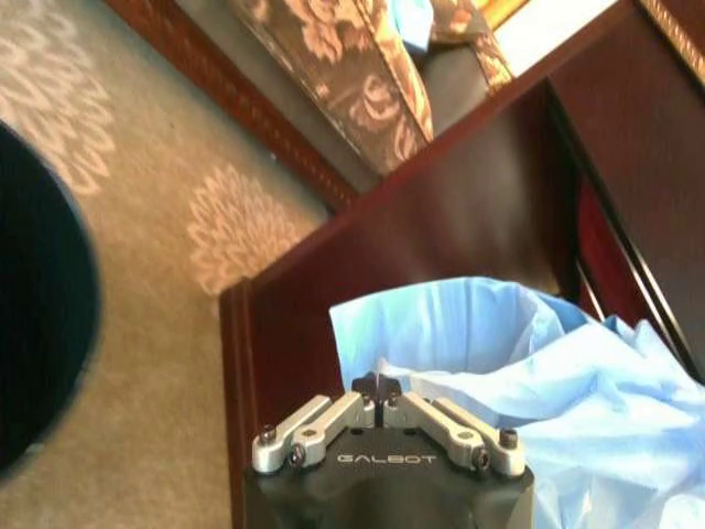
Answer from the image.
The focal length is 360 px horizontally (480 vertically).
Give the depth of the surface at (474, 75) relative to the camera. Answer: I'd estimate 114.3 cm.
